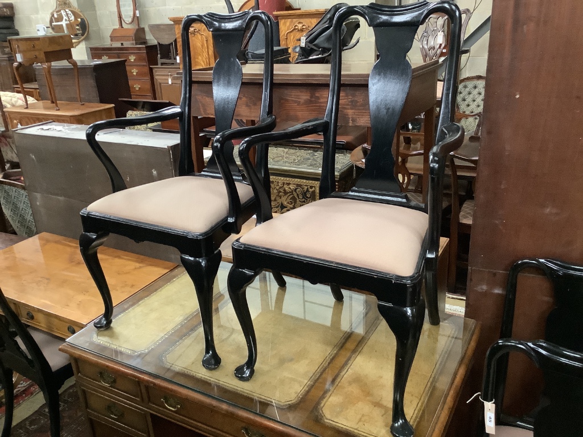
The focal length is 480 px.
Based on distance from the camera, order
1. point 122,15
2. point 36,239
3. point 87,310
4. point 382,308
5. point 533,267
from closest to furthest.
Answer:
point 382,308 < point 533,267 < point 87,310 < point 36,239 < point 122,15

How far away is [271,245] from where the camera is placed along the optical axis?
114 cm

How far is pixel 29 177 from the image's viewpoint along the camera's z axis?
8.21 feet

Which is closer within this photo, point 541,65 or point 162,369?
point 541,65

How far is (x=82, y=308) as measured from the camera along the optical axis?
1.93m

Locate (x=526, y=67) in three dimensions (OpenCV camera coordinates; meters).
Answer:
(0.56, -0.36, 1.14)

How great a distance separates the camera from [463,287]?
264 centimetres

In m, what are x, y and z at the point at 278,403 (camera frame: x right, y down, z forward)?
(-0.03, 0.47, 1.24)

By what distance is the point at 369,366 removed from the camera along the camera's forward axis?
4.48 feet

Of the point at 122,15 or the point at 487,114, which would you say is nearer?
the point at 487,114

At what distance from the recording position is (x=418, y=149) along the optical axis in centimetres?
277

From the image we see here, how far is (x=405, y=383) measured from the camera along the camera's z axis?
1.08 metres

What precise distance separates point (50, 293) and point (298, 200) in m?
1.25

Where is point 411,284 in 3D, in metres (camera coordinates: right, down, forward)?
(0.25, 0.14, 0.99)

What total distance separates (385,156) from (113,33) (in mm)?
5715

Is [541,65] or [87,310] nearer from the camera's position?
[541,65]

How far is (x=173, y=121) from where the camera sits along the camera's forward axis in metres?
4.32

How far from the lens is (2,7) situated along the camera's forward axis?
6.71 meters

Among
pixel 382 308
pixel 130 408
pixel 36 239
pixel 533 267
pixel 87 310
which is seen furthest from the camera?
pixel 36 239

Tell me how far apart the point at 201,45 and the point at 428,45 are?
75.9 inches

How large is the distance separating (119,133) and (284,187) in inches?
34.0

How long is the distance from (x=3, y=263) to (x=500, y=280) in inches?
86.7

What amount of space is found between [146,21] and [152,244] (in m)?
4.55
